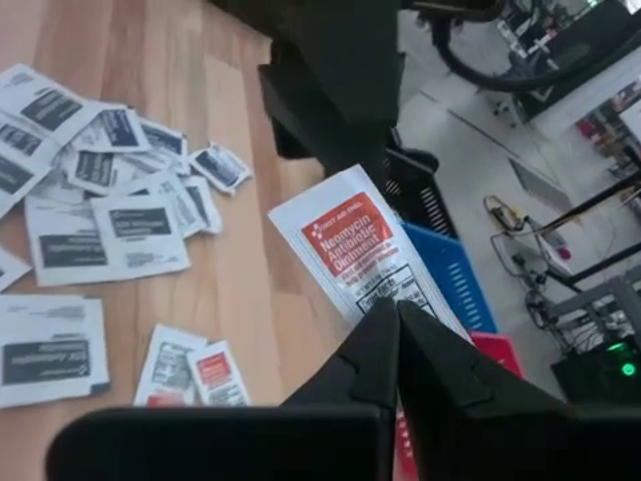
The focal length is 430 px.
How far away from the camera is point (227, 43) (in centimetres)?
49.6

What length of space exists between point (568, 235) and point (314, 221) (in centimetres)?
410.2

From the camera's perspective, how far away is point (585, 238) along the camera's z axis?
12.420 ft

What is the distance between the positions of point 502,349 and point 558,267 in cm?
317.2

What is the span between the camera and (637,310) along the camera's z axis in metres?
2.439

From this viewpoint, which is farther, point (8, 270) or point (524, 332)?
point (524, 332)

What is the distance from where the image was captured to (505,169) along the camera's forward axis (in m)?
3.995

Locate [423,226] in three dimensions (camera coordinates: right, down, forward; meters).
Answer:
(0.125, -0.017, 0.515)

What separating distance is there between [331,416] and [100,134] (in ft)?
1.100

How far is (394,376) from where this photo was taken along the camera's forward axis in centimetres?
6.7

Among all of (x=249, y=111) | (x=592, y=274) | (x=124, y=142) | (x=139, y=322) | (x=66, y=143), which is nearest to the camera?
(x=139, y=322)

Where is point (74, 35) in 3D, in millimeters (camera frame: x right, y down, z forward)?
(-194, -162, 357)

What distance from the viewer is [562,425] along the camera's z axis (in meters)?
0.034

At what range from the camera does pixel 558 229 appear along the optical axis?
140.11 inches

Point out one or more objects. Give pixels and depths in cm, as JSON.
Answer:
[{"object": "red-printed packet", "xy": [361, 254], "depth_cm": 10.6}]

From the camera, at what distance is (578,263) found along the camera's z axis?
340.3cm

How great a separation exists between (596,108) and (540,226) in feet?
7.005

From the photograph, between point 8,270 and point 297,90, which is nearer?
point 297,90
